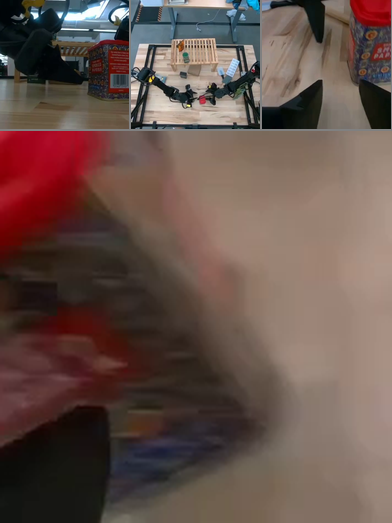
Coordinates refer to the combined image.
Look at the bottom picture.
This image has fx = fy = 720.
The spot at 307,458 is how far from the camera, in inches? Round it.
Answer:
The depth is 5 in.
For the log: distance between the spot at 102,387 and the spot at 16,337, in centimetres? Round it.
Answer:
About 2 cm.
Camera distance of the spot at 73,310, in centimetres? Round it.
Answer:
Maybe 9 cm.
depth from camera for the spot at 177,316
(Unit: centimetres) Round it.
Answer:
Maybe 10 cm.
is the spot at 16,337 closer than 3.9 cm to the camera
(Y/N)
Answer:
N
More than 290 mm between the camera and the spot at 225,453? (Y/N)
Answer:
N
